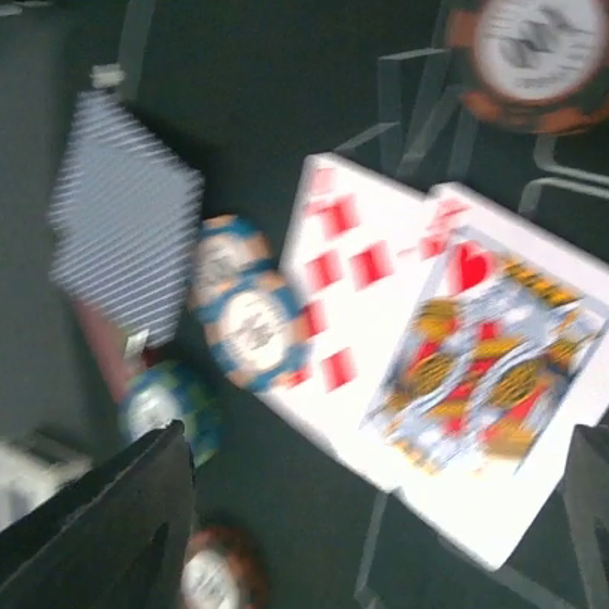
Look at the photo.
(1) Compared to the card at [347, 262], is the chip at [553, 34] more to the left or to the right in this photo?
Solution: right
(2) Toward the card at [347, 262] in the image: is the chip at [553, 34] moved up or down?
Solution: down
